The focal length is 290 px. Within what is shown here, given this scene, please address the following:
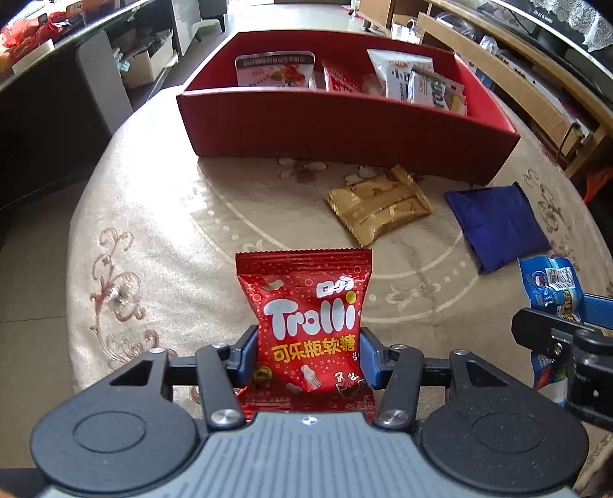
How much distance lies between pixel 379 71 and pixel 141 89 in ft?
2.289

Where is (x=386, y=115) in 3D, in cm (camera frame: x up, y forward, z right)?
(10.9, 18.1, 5.6)

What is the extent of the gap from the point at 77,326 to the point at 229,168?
7.01 inches

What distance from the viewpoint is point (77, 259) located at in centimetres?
18.2

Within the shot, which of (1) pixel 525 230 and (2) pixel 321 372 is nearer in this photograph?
(2) pixel 321 372

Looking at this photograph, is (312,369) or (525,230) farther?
(525,230)

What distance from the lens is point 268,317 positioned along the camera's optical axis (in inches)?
5.49

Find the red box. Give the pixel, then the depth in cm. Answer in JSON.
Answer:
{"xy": [345, 126], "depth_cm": 19.5}

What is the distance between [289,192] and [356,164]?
0.213 ft

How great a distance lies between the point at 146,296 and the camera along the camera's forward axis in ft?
0.566

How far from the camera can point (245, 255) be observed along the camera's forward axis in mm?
148

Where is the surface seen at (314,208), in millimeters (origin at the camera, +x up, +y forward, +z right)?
(42, 208, 4)

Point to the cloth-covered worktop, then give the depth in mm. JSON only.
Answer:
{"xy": [153, 214], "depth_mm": 202}

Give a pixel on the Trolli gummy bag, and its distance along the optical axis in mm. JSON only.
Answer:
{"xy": [306, 326], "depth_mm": 140}

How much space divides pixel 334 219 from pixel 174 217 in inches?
4.80

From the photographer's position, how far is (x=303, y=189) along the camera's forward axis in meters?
0.216

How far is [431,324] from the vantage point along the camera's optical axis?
0.571 ft

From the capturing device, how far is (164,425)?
5.1cm

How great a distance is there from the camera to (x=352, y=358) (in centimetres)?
13.4

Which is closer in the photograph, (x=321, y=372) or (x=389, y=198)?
(x=321, y=372)
